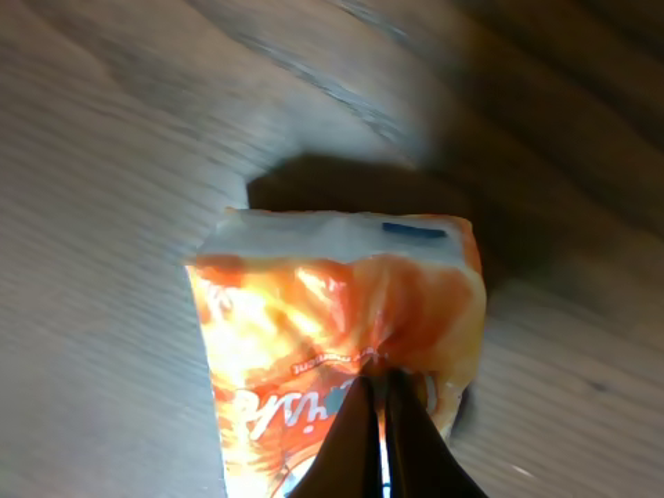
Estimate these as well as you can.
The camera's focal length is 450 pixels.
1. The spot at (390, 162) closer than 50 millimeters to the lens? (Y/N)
N
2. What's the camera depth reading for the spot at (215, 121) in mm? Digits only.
91
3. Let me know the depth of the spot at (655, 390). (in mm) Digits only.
94
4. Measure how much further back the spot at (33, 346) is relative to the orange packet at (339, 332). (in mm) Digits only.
52
